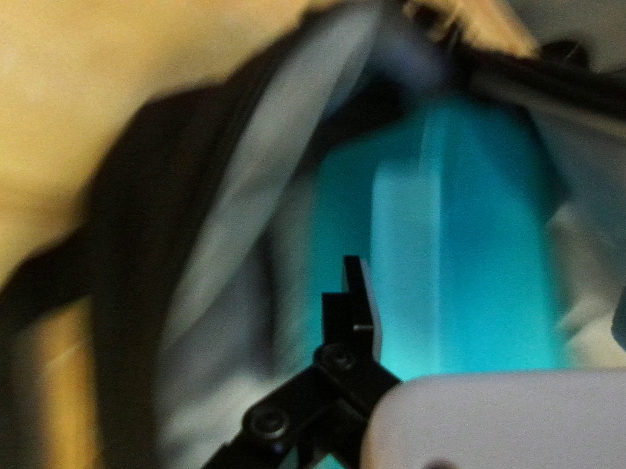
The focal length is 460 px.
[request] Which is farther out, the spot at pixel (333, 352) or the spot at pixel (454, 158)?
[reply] The spot at pixel (454, 158)
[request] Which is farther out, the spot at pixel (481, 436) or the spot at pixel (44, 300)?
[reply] The spot at pixel (44, 300)
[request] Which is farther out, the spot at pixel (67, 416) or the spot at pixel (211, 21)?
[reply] The spot at pixel (211, 21)
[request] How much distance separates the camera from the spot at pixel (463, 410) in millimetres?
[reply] 74 millimetres
